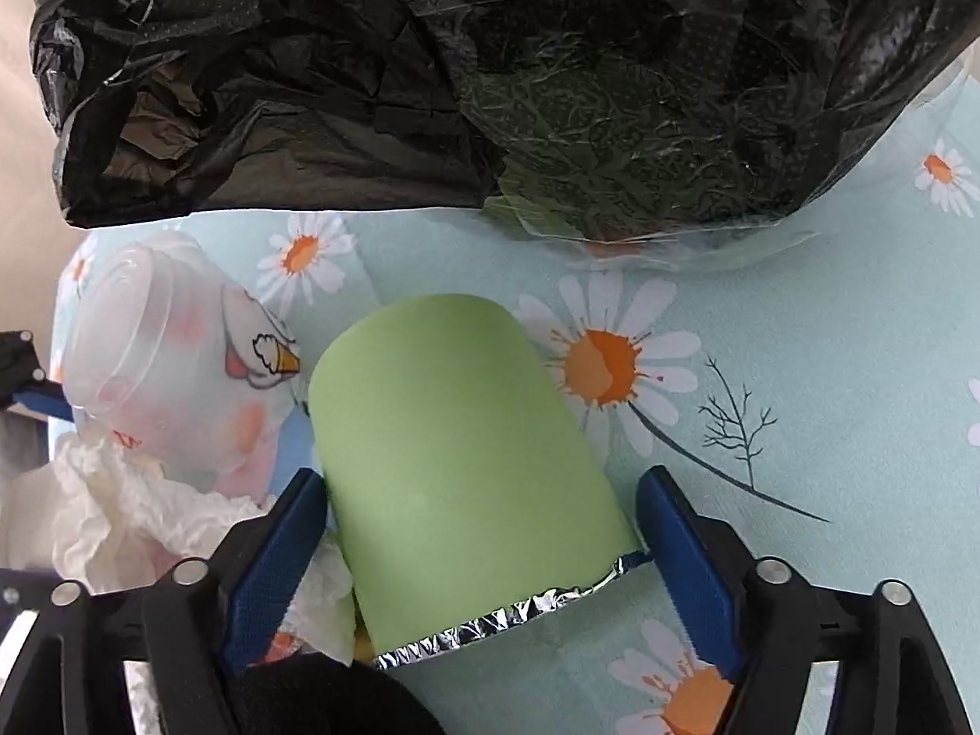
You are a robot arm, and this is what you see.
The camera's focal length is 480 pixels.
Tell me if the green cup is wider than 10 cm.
No
